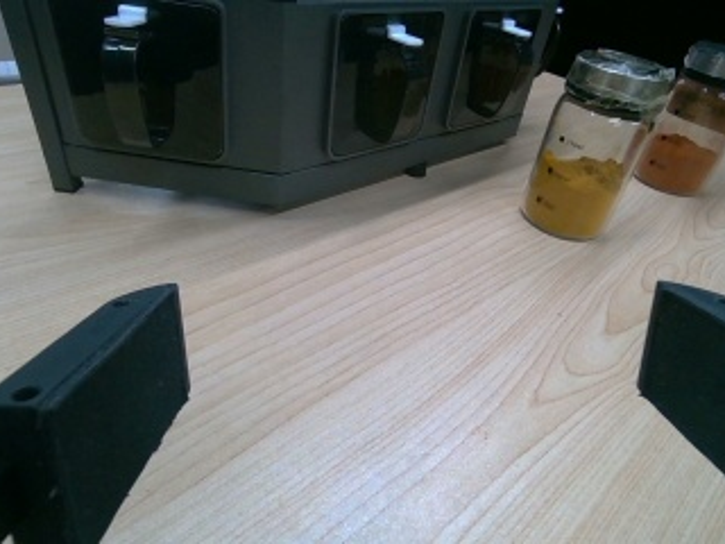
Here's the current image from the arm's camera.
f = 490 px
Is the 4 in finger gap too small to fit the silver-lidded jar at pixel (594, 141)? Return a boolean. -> False
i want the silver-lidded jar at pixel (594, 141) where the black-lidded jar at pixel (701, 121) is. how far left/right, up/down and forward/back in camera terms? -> 4.6 in right; 1.4 in up; 3.0 in forward.
